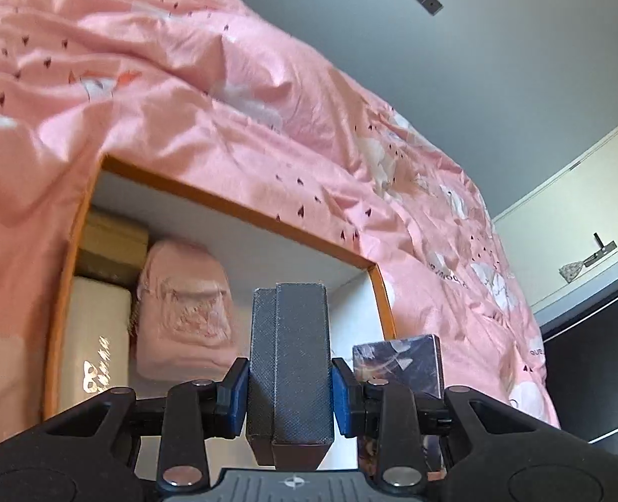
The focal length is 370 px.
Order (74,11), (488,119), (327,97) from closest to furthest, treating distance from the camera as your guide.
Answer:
1. (74,11)
2. (327,97)
3. (488,119)

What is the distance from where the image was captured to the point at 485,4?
1550 mm

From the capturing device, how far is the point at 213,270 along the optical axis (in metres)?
0.323

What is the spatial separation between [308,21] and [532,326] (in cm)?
173.6

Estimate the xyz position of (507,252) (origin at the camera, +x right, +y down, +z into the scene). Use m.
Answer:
(1.415, -0.010, 2.409)

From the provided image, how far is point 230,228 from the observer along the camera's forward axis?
31.9 centimetres

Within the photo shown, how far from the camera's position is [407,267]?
21.43 inches

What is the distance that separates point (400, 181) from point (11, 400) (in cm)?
92.9

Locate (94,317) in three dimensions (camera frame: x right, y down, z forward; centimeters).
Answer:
(-16.4, 4.9, 24.9)

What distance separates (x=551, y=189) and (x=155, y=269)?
2777mm

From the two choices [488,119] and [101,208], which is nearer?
[101,208]

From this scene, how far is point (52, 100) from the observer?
310 mm

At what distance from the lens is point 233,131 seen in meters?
0.539

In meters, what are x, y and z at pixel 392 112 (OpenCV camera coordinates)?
(0.297, -0.493, 1.247)

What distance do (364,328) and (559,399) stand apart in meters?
2.094

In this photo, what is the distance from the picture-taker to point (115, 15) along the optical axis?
440 millimetres

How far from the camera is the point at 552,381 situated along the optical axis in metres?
1.806

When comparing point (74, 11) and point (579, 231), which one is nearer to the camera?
point (74, 11)

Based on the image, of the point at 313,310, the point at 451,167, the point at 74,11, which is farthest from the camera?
the point at 451,167

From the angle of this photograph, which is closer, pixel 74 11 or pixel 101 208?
pixel 101 208

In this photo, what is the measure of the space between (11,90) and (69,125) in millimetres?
86

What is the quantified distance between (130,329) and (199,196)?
11.8cm

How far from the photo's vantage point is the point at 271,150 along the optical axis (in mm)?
580
